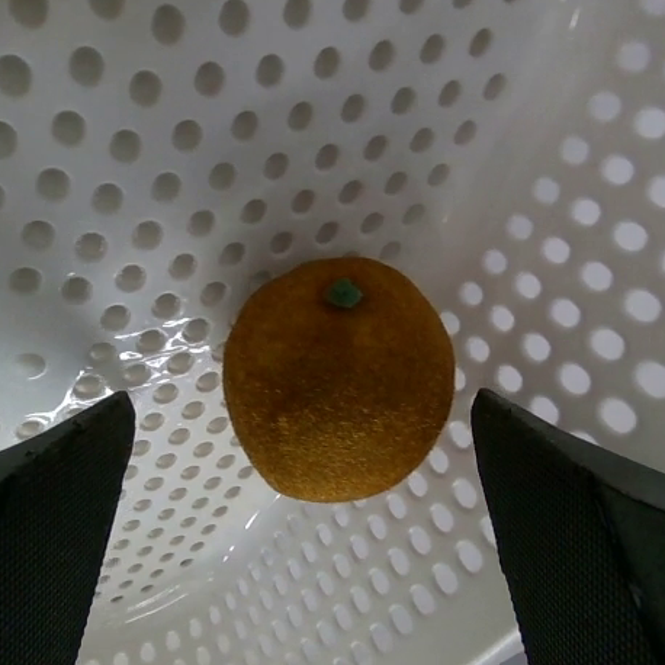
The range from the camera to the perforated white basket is 11.2 cm.
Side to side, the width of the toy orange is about 5.7 cm.
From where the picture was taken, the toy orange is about 12.6 cm away.
